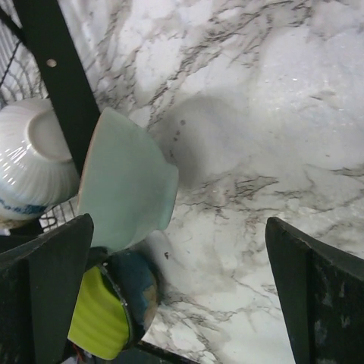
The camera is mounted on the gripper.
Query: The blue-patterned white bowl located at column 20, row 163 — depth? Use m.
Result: Approximately 0.279 m
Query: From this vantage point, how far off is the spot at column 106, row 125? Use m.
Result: Approximately 0.194 m
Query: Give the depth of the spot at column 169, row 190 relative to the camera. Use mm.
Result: Approximately 220 mm
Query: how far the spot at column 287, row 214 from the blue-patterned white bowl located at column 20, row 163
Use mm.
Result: Approximately 242 mm
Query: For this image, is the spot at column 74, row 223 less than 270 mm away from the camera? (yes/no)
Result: Yes
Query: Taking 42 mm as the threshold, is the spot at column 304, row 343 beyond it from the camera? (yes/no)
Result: Yes
